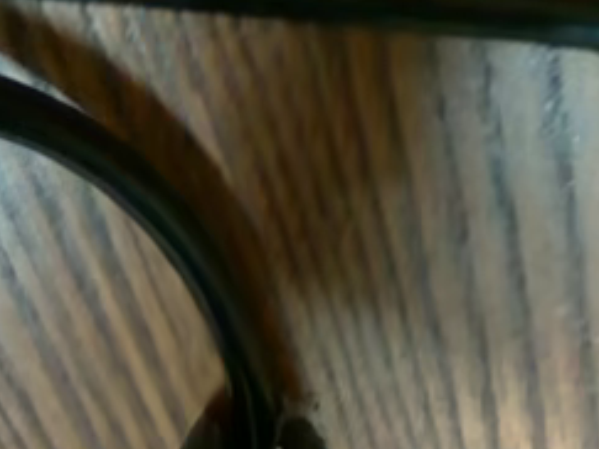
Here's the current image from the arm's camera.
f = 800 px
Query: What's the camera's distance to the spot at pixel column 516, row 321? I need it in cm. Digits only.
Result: 9
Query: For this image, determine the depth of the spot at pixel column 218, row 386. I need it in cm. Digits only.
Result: 9
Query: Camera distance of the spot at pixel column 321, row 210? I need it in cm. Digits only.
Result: 8
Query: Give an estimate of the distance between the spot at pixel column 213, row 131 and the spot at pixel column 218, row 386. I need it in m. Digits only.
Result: 0.03
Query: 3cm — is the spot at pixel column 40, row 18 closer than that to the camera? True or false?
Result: false
